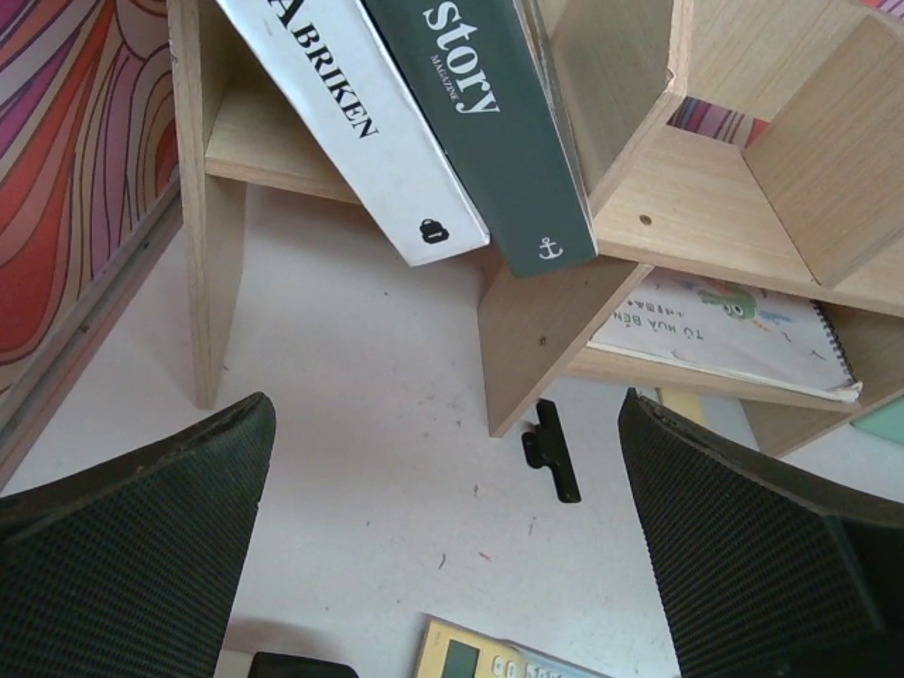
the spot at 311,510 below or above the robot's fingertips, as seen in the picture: Below.
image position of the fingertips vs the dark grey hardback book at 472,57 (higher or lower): Lower.
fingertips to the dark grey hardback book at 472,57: 11 cm.
